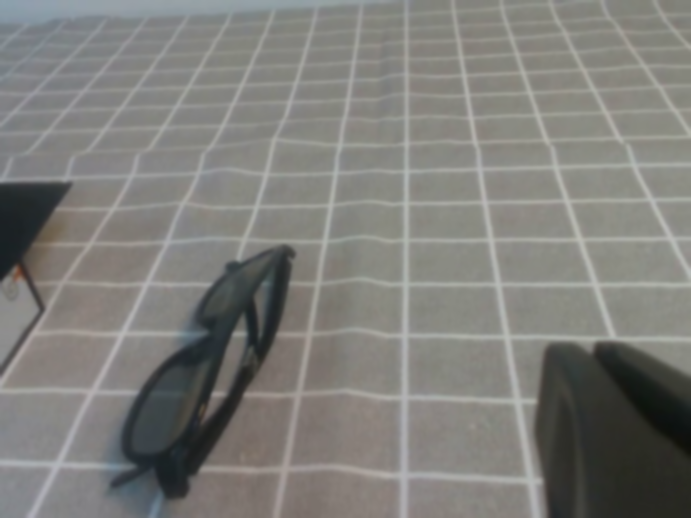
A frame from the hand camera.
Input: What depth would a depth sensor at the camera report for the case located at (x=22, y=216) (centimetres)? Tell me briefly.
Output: 36.2 cm.
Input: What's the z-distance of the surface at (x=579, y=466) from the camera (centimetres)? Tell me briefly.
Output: 7.9 cm from the camera.
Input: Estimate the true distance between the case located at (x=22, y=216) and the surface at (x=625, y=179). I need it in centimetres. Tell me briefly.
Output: Around 36.8 cm, point to point.
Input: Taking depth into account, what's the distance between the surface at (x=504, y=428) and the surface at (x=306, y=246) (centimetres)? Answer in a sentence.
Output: My estimate is 16.5 cm.
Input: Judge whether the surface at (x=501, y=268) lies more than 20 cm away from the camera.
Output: yes
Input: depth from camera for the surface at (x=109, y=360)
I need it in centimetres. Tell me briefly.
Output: Roughly 32.3 cm.
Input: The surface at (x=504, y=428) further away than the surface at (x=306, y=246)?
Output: no
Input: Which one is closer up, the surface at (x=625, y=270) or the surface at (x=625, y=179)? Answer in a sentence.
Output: That's the surface at (x=625, y=270).
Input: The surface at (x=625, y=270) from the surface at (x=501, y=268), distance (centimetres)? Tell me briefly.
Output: Close to 6.5 cm.
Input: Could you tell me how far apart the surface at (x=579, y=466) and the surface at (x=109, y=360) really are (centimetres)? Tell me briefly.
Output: Roughly 28.3 cm.
